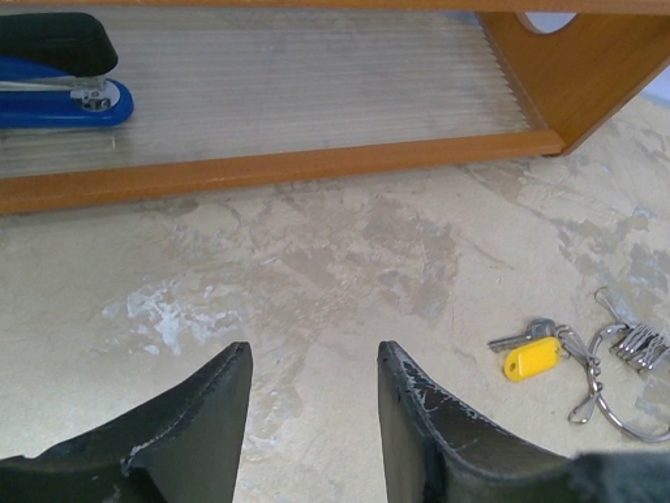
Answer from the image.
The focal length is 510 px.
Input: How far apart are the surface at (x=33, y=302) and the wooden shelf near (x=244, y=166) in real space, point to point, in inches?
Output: Around 5.7 inches, point to point.
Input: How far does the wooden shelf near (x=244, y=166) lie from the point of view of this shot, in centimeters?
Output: 32.3 centimeters, roughly.
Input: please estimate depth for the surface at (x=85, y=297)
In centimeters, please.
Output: It's 28.7 centimeters away.
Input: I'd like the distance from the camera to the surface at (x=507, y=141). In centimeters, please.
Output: About 38.8 centimeters.
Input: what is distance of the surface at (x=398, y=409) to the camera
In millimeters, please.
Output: That's 96 millimeters.
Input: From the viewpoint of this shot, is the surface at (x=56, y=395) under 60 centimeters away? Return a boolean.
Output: True
